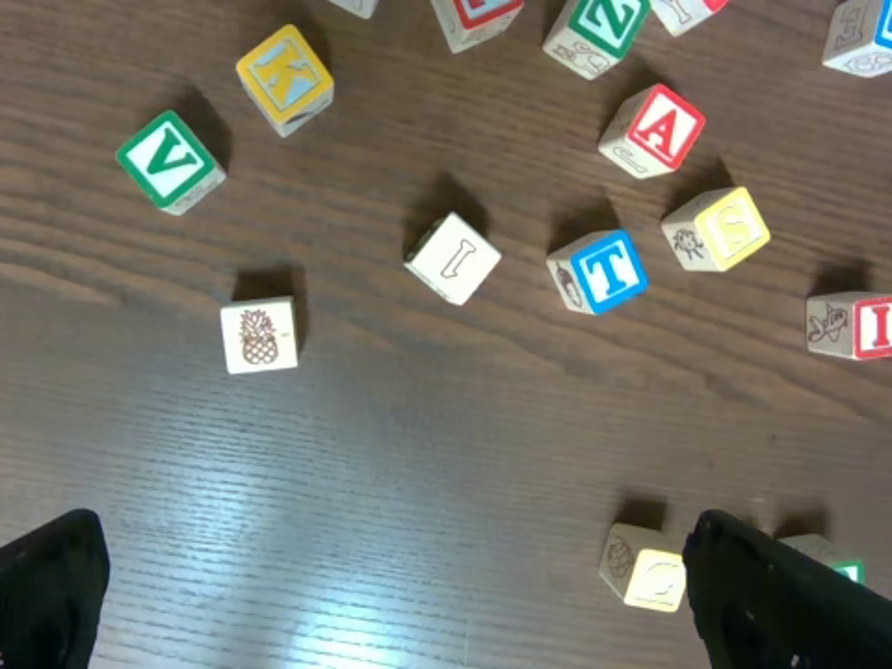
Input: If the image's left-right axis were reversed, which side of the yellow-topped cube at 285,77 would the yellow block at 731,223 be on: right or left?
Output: Left
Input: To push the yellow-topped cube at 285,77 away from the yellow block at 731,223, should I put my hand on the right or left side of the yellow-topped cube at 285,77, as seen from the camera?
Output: Right
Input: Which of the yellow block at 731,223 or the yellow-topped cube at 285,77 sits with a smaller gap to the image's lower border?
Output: The yellow block
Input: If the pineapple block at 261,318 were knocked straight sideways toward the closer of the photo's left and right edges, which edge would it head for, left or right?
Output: Left
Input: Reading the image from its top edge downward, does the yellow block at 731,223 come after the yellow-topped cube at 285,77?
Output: Yes
